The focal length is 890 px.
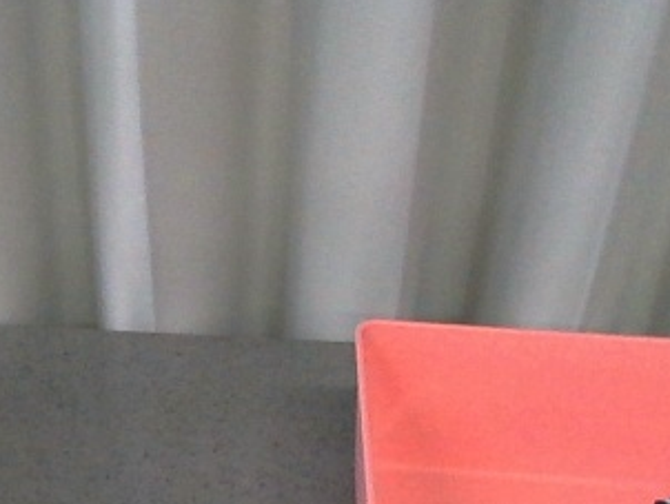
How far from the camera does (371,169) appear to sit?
66.8cm

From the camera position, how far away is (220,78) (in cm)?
64.8

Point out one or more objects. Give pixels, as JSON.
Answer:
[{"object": "pink bin", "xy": [573, 351]}]

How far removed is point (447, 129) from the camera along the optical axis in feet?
2.19

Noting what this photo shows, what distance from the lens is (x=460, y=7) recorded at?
625 millimetres

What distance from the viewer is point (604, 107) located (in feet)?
2.06

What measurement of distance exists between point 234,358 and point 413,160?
206 millimetres

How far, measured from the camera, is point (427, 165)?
66.7cm

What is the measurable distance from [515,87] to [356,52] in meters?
0.12

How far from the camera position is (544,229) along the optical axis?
68.5cm

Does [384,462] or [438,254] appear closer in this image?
[384,462]

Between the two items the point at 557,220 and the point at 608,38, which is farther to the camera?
the point at 557,220

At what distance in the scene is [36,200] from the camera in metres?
0.70

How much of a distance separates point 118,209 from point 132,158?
4.9 cm

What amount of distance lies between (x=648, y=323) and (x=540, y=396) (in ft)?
0.83

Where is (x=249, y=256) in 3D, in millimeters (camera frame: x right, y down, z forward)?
(-71, 4, 729)

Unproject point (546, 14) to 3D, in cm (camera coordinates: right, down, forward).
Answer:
(13.9, -15.8, 63.4)

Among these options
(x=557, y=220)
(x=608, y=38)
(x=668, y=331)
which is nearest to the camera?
(x=608, y=38)
